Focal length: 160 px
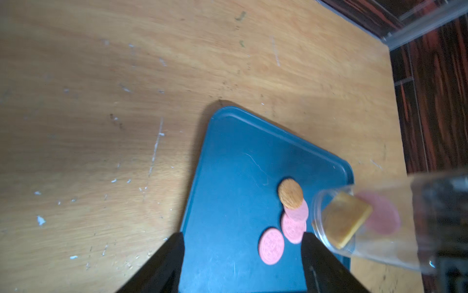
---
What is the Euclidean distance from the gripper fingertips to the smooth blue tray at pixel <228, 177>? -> 4.7 inches.
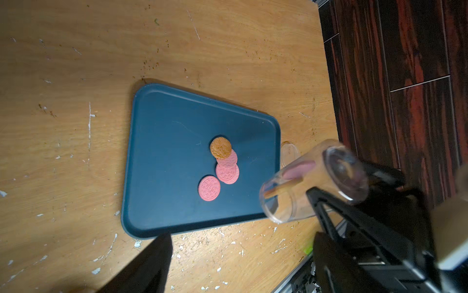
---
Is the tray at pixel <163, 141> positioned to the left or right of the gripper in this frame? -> Left.
